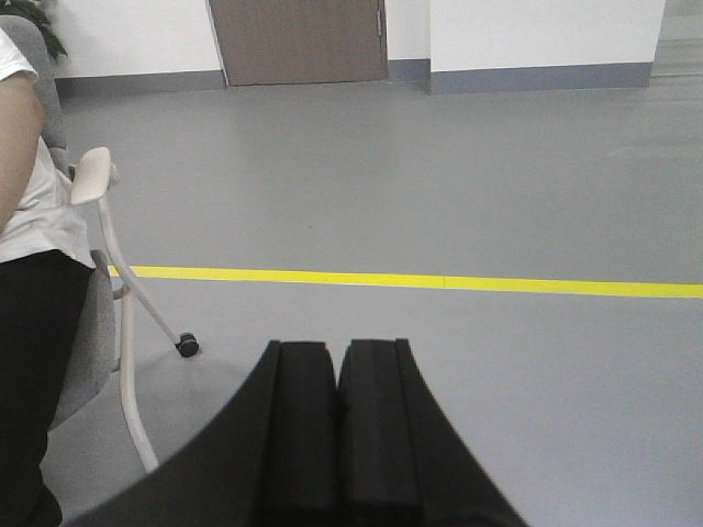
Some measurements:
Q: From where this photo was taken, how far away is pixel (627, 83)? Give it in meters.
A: It's roughly 2.475 m from the lens.
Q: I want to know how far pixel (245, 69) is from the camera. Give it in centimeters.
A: The depth is 301.6 cm.
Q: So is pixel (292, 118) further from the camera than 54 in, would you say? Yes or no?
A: Yes.
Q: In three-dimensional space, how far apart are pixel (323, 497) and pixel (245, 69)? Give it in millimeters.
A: approx 3131 mm
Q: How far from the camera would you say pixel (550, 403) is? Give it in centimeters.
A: I'd estimate 112.5 cm.
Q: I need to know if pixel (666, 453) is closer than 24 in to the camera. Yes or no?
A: No.
